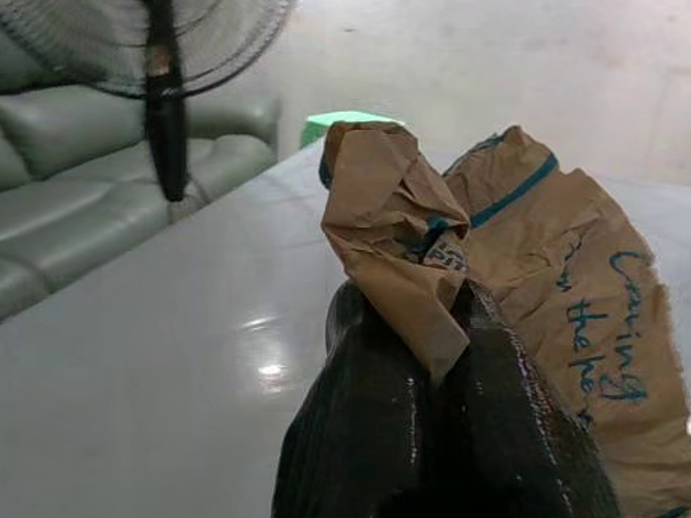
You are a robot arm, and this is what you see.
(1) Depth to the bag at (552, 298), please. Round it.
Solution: ~12 cm
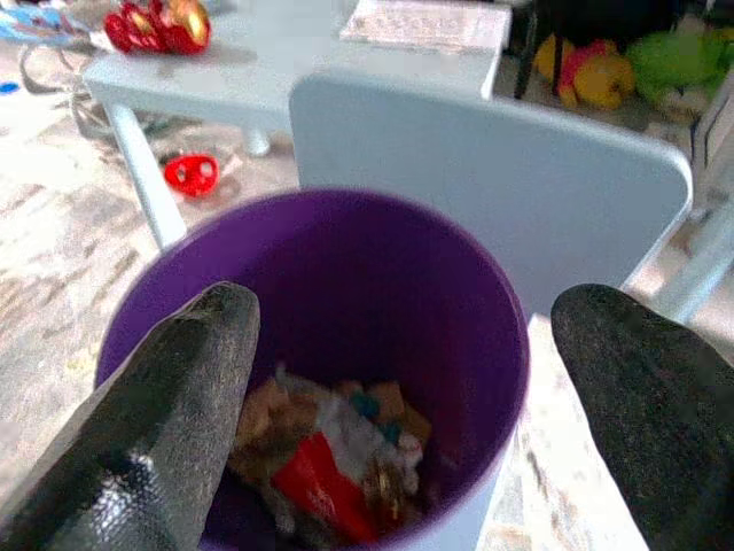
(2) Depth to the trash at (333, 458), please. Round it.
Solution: ~48 cm
